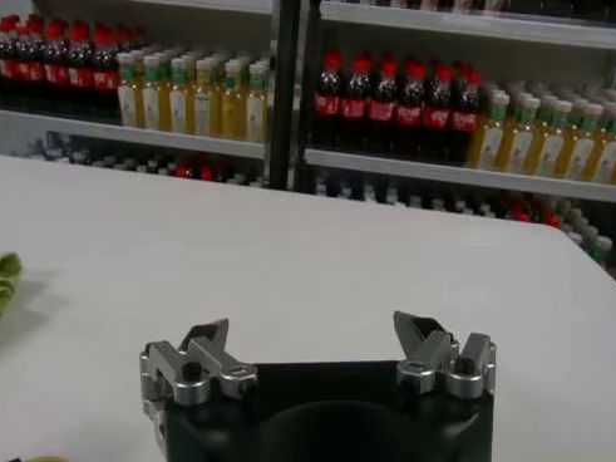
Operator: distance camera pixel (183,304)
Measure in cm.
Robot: 38.6
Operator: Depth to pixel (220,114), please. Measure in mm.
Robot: 1149
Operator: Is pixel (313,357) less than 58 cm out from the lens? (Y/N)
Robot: Y
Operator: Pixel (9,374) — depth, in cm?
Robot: 29.6
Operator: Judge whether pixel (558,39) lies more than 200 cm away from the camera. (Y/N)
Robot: N
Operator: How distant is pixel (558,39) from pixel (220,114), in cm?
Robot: 85.3
